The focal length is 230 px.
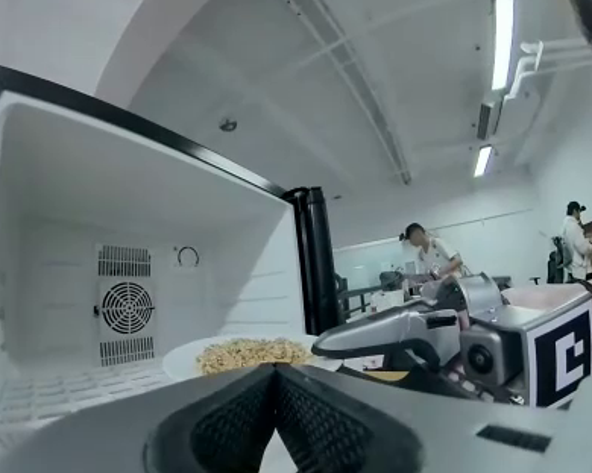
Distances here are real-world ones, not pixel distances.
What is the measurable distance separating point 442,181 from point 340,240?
261.8cm

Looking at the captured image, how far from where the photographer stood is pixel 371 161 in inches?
163.15

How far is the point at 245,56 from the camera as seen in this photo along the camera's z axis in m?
1.968

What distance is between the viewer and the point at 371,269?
4.829 m

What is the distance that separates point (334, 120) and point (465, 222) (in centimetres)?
354.6

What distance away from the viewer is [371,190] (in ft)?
16.913

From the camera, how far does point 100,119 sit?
13.7 cm

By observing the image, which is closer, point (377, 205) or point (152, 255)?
point (152, 255)

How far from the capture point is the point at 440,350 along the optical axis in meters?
0.138

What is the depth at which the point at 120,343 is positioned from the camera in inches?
10.20

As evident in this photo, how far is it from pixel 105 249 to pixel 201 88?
104.20 inches

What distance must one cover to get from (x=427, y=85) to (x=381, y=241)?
3.128 meters

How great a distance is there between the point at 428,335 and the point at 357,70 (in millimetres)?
2960

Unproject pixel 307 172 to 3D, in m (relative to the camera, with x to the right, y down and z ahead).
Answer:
(0.220, -1.193, 4.199)

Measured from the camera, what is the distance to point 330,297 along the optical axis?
34.2cm

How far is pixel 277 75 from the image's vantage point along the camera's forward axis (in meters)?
2.248

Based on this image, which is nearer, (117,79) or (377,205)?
(117,79)

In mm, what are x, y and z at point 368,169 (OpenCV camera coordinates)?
(1403, -1313, 4361)

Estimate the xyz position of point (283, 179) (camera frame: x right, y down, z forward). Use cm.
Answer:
(-23.5, -108.9, 432.3)

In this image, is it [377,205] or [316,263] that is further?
[377,205]

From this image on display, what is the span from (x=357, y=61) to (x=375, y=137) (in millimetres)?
1492

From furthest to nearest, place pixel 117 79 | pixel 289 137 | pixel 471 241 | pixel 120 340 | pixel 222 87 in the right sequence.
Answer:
1. pixel 471 241
2. pixel 289 137
3. pixel 222 87
4. pixel 117 79
5. pixel 120 340

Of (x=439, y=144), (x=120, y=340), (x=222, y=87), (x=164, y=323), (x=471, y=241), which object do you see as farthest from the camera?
(x=471, y=241)
